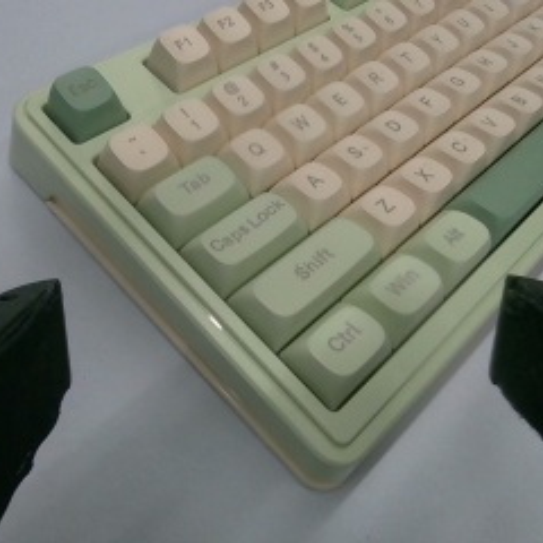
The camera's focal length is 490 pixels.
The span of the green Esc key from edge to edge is 1.9 cm.
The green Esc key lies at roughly 14.0 cm from the camera.
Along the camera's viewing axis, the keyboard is 14.8 cm out.
